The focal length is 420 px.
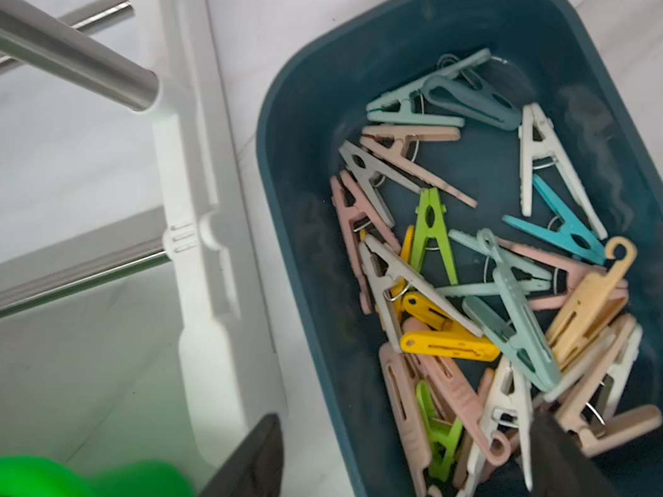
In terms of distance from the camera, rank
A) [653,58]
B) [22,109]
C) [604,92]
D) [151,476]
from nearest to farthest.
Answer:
[604,92], [653,58], [151,476], [22,109]

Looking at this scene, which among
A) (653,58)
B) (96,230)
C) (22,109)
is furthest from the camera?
(22,109)

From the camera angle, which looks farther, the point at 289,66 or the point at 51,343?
the point at 51,343

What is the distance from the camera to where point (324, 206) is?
0.244 meters

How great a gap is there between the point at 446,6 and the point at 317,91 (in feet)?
0.254

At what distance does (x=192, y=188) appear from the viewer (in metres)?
0.255

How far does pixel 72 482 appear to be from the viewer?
8.26 inches

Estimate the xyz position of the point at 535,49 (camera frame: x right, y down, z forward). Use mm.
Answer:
(106, -96, 196)

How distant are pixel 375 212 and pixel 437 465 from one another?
5.15 inches

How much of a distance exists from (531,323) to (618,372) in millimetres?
46

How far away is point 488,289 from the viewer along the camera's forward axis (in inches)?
8.57

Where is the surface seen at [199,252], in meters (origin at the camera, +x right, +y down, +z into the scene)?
(-0.069, 0.001, 0.249)

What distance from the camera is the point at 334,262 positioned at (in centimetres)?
23.5

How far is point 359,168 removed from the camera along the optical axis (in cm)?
25.0

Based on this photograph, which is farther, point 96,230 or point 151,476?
point 96,230

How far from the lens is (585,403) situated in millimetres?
190

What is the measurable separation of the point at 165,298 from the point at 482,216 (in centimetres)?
21.3

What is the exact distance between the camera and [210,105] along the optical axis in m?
0.277

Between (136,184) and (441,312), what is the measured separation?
229 millimetres

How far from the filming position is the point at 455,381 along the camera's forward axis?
0.699ft

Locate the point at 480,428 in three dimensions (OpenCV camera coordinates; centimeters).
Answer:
(7.4, 8.1, 20.6)

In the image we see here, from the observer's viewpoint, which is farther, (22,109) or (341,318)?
(22,109)

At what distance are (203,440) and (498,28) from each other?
254 mm
